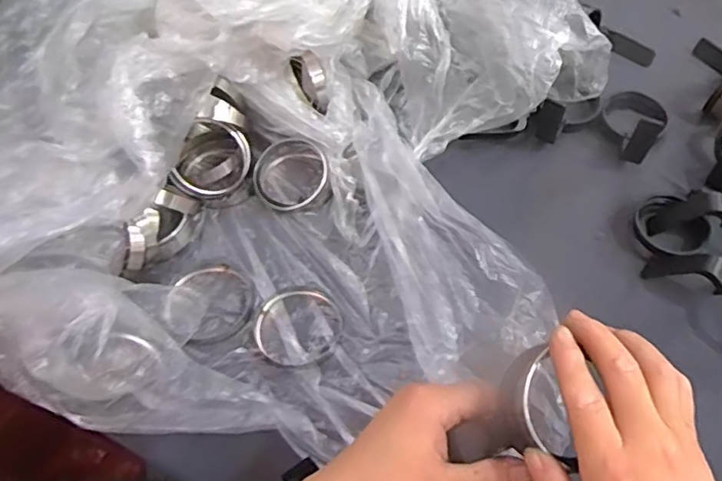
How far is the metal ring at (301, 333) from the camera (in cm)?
48.8
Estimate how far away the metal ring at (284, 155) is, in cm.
55.5
